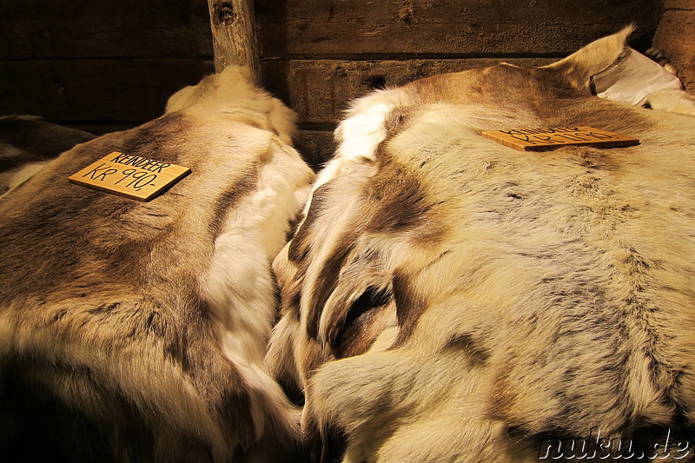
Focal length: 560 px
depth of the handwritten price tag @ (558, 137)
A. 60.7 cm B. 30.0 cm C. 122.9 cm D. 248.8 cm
A.
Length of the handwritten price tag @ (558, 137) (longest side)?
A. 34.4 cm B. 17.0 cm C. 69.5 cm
B.
